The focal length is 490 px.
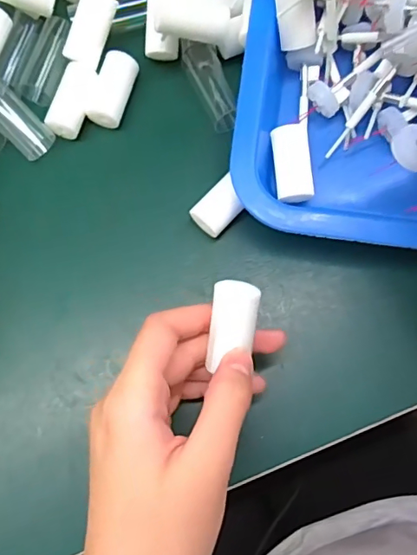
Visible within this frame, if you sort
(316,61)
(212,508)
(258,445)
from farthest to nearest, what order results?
(316,61), (258,445), (212,508)

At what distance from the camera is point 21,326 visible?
276 millimetres

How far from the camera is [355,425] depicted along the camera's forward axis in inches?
10.37

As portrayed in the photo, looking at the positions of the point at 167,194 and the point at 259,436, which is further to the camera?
the point at 167,194

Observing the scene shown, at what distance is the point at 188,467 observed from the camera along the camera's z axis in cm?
18.2

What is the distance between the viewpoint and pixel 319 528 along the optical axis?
1.534 feet

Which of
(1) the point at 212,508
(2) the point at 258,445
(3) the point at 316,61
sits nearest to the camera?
(1) the point at 212,508

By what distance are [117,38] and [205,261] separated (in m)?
0.174

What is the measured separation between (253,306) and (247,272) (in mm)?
73

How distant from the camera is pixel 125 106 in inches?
12.14

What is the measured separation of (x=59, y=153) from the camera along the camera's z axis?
12.07 inches

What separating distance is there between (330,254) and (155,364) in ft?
0.445

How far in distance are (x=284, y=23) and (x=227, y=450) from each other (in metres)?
0.227

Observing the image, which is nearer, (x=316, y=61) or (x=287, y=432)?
(x=287, y=432)

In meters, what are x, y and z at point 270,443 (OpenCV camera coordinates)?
(0.033, 0.090, 0.258)

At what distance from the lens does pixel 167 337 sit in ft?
0.692

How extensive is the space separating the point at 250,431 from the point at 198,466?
3.33 inches

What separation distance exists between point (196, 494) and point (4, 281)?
0.563 feet

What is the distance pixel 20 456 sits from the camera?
0.264 m

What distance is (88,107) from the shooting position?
298 millimetres

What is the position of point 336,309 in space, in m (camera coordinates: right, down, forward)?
(0.074, 0.019, 0.281)

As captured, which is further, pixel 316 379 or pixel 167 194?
pixel 167 194

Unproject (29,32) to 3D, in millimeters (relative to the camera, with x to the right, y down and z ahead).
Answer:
(-111, -151, 316)
